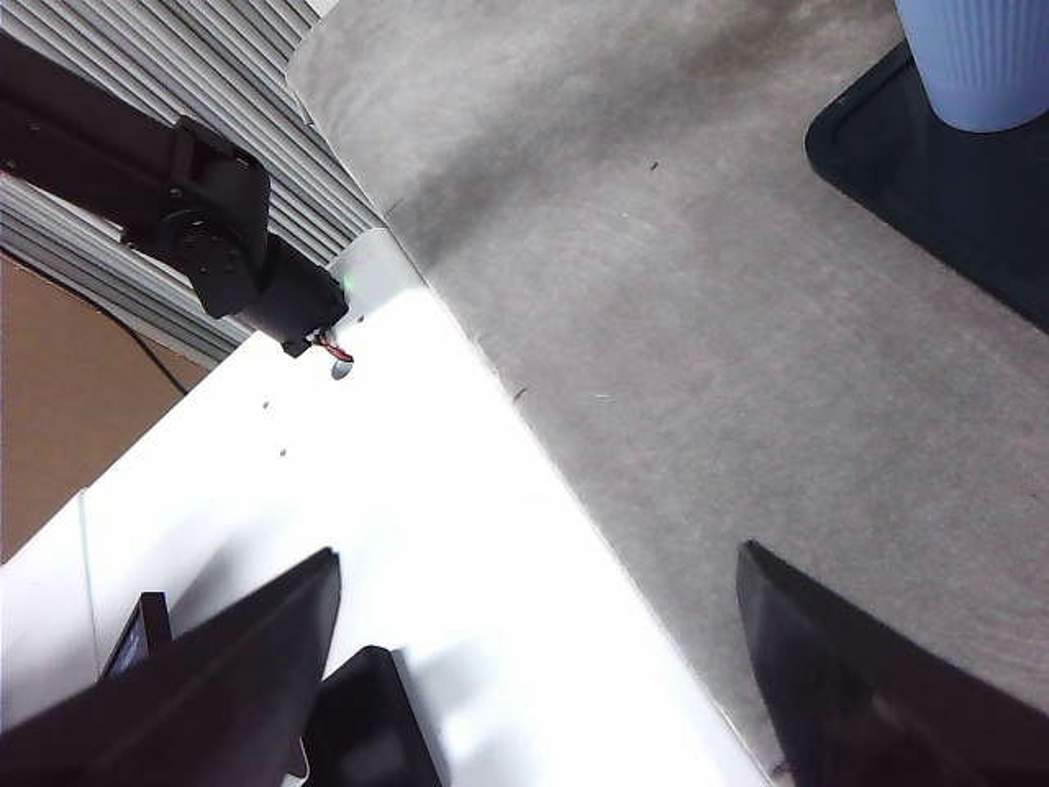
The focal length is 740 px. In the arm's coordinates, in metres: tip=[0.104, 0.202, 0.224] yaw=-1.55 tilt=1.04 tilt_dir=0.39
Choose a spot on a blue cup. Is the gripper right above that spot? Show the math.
Blue cup: pixel (980, 50)
Where the gripper would land: (830, 730)
Offset right in the image ≈ 0.119 m
Offset up in the image ≈ 0.228 m
Image right, in the arm's axes = (cos(yaw), sin(yaw)) = (cos(-1.55), sin(-1.55)) = (0.021, -1.000)
Image up, in the arm's axes = (-sin(yaw), cos(yaw)) = (1.000, 0.021)
Move = offset right · image right + offset up · image up = 0.119 · (0.021, -1.000) + 0.228 · (1.000, 0.021) = (0.230, -0.114) m
Target = tip + move = (0.104, 0.202) + (0.230, -0.114) = (0.334, 0.088) m
Distance to move = √(0.230² + (-0.114)²) = 0.257 m
Lined up (within 0.02 m)? 0.257 ≥ 0.02, so no
